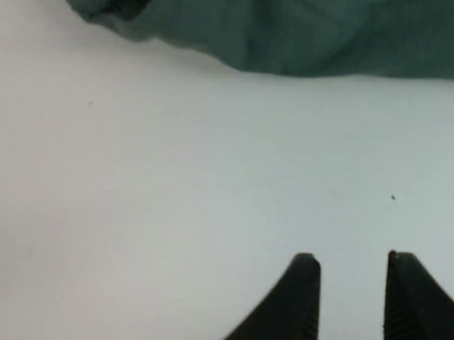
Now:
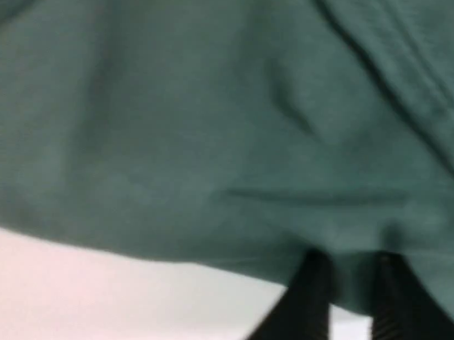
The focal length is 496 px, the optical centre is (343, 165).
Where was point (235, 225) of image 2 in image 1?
[331, 43]
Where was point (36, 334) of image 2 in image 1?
[212, 174]
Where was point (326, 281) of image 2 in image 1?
on the gripper
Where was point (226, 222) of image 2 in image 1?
[324, 43]
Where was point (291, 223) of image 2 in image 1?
[368, 31]
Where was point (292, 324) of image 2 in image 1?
on the gripper
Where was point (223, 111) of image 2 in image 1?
out of view
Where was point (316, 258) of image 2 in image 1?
on the gripper
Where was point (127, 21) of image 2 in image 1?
out of view
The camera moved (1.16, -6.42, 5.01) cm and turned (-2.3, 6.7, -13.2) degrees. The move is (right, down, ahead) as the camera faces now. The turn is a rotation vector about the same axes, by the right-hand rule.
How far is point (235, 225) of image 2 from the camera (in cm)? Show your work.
In image 1: (331, 43)
Lens distortion: small
With the camera's turn undone = (331, 43) rotated by (2.3, -6.7, 13.2) degrees = (304, 15)
Disparity in y = 15 - 225 = -210 px
Pixels from centre = 15 - 165 = -150 px
Depth = (focal length * move down - pixels from centre * move ahead) / disparity = (496 * (-6.42) - (-150) * 5.01) / (-210) = (-3184.32 - (-751.5)) / (-210) = -2432.82 / (-210) = 11.6 cm
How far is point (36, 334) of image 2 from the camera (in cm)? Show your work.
In image 1: (212, 174)
Lens distortion: small
With the camera's turn undone = (212, 174) rotated by (2.3, -6.7, 13.2) degrees = (152, 116)
Disparity in y = 116 - 334 = -218 px
Pixels from centre = 116 - 165 = -49 px
Depth = (focal length * move down - pixels from centre * move ahead) / disparity = (496 * (-6.42) - (-49) * 5.01) / (-218) = (-3184.32 - (-245.49)) / (-218) = -2938.83 / (-218) = 13.5 cm
